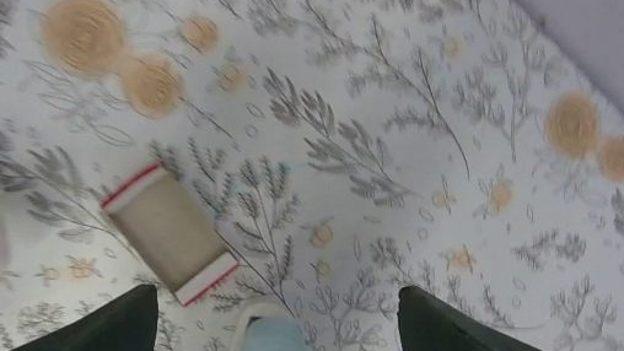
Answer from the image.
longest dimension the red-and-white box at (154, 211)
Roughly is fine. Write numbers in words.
Seven centimetres.
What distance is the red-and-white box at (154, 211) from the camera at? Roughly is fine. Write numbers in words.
Twenty-five centimetres.
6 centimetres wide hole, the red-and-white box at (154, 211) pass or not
Yes.
